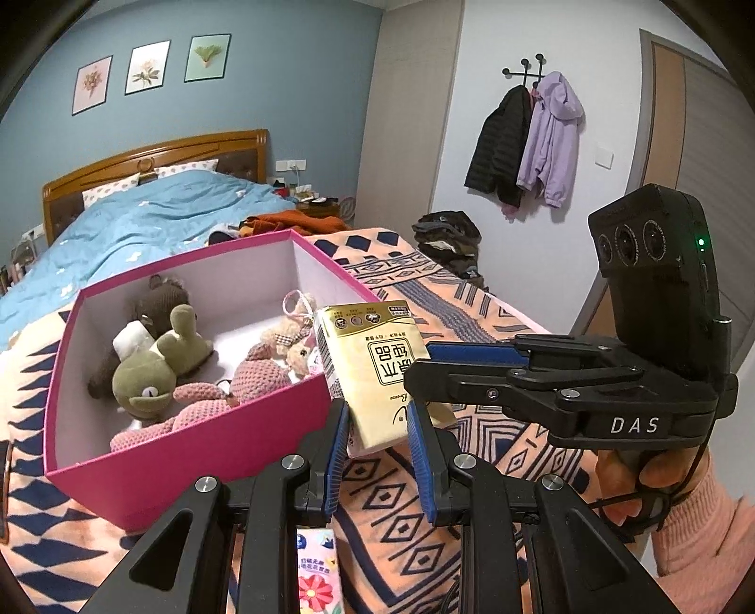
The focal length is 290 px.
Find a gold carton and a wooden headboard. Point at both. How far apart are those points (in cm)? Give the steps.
Gold carton: pixel (368, 344), depth ≈ 13.8 cm
Wooden headboard: pixel (242, 150), depth ≈ 156.5 cm
Difference in the image plane ≈ 159.2 cm
Depth difference = 156.5 − 13.8 = 142.7 cm
Total distance = √(difference in the image plane² + depth difference²) = √(159.2² + 142.7²) = 213.8 cm
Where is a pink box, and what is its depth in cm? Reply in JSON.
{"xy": [237, 282], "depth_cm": 33.7}
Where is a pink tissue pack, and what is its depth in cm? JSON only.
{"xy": [318, 578], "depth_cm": 13.4}
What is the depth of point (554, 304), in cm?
134.0
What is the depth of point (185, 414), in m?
0.181
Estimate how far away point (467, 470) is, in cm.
7.4
